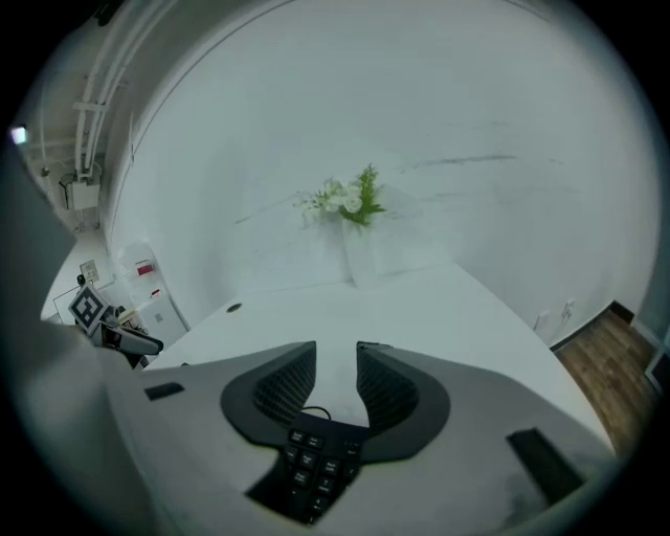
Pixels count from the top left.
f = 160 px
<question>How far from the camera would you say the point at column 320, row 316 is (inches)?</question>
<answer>About 15.0 inches.</answer>
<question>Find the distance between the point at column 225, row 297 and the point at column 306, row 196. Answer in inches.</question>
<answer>About 26.2 inches.</answer>
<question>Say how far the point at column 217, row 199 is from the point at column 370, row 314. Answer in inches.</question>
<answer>About 28.4 inches.</answer>
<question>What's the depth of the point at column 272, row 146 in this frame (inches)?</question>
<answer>About 17.1 inches.</answer>
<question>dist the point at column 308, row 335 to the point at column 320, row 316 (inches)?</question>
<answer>About 2.6 inches.</answer>
